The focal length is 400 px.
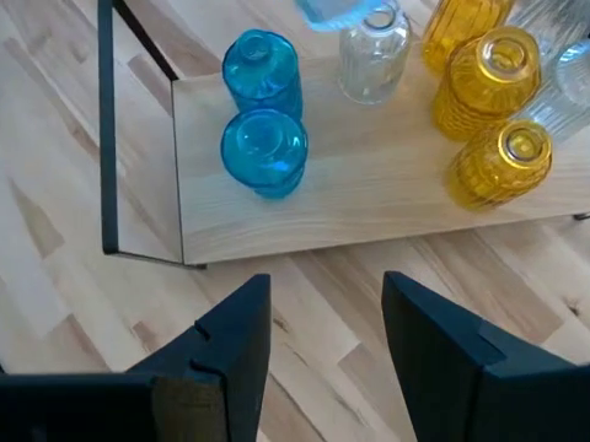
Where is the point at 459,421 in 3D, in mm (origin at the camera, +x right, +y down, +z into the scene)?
(28, 34, 67)

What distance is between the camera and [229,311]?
8.0 cm

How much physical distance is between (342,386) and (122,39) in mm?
476

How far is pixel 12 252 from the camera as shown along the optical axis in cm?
44.9

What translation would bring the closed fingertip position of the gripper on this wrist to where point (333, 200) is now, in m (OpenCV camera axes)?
(0.028, -0.038, 0.277)

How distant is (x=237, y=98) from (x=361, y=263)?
206mm

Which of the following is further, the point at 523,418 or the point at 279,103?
the point at 279,103

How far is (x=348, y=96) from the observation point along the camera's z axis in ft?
1.307

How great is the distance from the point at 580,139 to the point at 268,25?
13.93 inches

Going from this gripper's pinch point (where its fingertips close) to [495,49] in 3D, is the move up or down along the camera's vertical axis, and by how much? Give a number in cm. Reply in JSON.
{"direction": "up", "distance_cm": 14.6}

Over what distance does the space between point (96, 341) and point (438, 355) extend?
43.6cm

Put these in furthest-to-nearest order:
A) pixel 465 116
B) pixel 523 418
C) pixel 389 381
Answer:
pixel 389 381 → pixel 465 116 → pixel 523 418

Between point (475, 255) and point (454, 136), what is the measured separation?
0.406 ft

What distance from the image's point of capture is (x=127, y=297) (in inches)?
16.91

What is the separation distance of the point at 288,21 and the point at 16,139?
35.6 centimetres

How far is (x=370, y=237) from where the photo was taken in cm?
37.7

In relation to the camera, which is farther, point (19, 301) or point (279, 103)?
point (19, 301)

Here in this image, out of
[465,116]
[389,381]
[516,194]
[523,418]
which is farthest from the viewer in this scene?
[389,381]

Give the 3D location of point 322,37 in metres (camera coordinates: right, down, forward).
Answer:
(0.032, -0.215, 0.468)

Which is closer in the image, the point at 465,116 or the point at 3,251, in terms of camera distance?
the point at 465,116

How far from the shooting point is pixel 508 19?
33.4cm

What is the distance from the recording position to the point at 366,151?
1.286ft

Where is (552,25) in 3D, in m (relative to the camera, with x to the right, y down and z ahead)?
(0.203, -0.155, 0.315)

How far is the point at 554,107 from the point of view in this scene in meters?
0.313

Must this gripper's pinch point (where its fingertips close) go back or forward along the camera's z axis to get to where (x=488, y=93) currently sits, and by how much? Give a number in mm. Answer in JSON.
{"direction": "forward", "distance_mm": 194}

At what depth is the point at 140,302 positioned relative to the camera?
0.428 meters

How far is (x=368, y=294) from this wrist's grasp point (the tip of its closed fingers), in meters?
0.314
